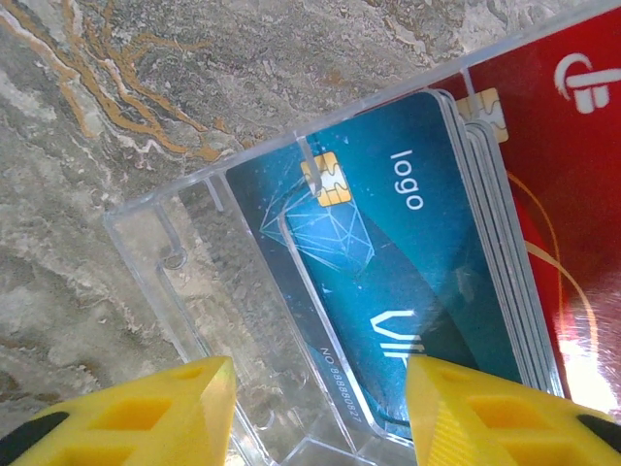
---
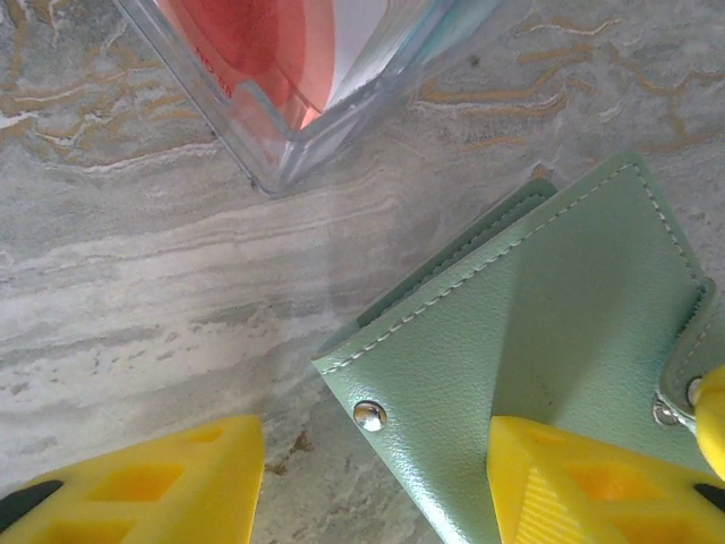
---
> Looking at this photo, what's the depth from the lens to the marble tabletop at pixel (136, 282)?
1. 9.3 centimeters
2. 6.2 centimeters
1. 9.3 centimeters
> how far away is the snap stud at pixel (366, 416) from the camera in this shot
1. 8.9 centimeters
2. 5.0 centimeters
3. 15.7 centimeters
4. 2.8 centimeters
1. 8.9 centimeters
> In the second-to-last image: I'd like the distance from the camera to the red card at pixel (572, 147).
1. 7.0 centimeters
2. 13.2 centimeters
1. 7.0 centimeters
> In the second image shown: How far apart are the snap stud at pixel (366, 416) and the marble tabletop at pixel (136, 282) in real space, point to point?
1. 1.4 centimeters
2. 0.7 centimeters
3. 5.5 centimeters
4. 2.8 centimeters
3. 5.5 centimeters
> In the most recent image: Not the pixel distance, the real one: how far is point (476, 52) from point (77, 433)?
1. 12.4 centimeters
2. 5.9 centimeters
1. 12.4 centimeters
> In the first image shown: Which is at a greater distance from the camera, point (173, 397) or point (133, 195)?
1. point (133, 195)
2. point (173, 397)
1. point (133, 195)
